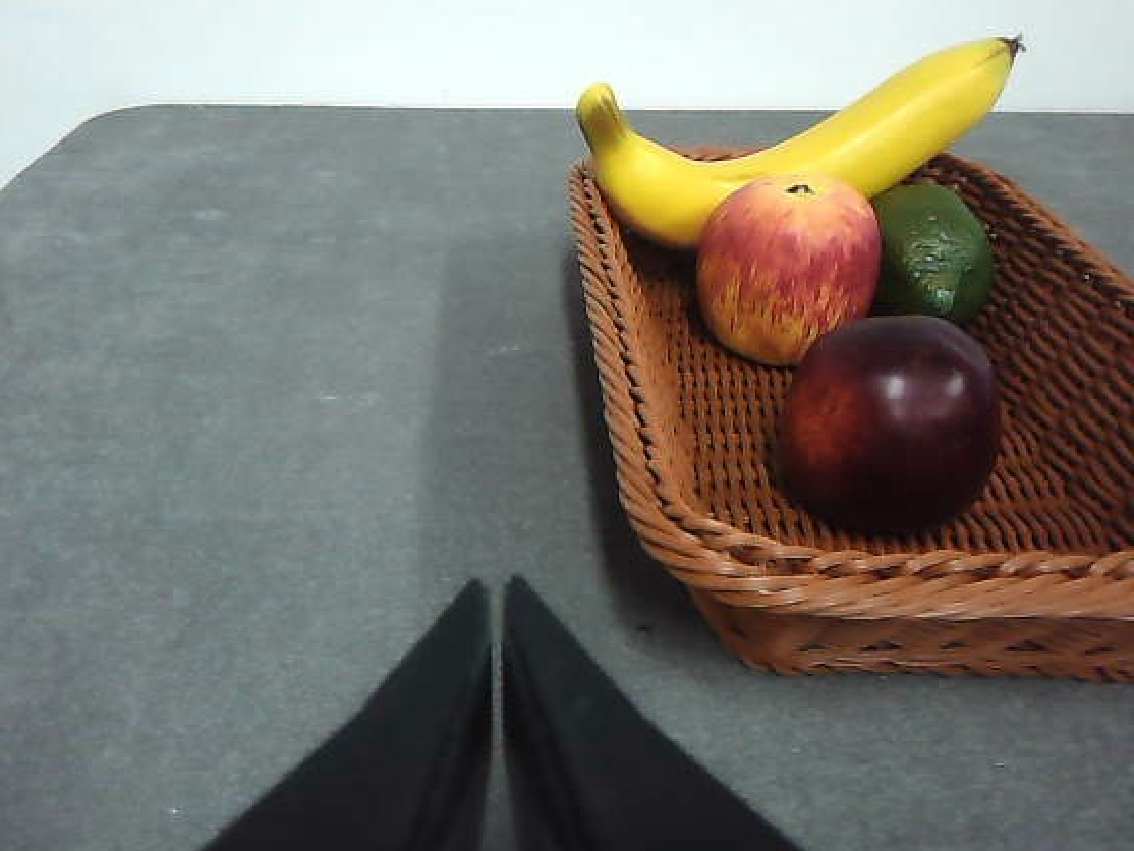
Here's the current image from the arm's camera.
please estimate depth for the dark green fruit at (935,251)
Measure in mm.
Its depth is about 364 mm.

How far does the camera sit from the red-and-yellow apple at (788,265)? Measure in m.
The camera is 0.340 m from the red-and-yellow apple at (788,265).

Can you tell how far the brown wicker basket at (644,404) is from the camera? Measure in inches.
Depth: 10.2 in.

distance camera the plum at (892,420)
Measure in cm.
It's roughly 26.8 cm from the lens.

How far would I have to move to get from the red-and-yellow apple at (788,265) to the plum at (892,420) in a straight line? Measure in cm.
The distance is about 9.1 cm.

